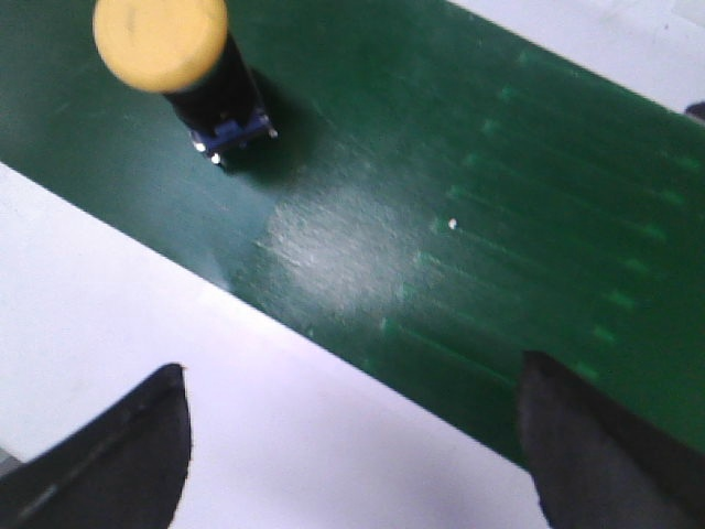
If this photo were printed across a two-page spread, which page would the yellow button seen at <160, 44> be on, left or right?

left

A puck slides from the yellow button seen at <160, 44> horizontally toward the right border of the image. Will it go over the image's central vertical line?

yes

